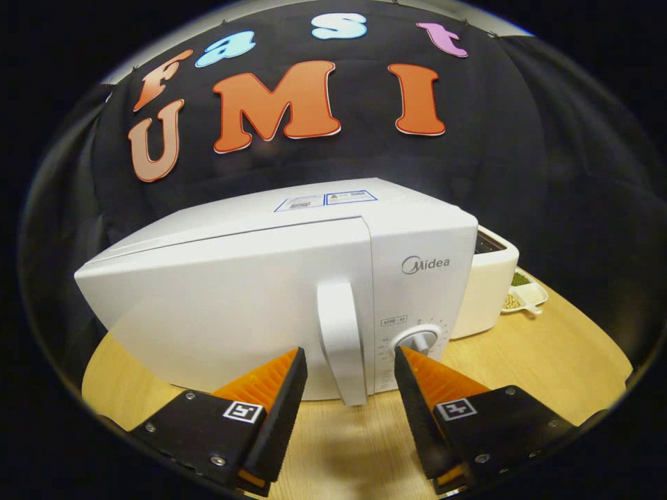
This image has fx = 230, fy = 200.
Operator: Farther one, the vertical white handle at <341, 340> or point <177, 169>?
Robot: Point <177, 169>
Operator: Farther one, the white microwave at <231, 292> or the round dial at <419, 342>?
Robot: The round dial
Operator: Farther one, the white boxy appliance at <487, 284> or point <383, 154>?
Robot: Point <383, 154>
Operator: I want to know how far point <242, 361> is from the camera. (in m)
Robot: 0.168 m
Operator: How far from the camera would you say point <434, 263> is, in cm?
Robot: 13.0 cm
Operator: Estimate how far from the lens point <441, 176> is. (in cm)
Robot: 55.4 cm
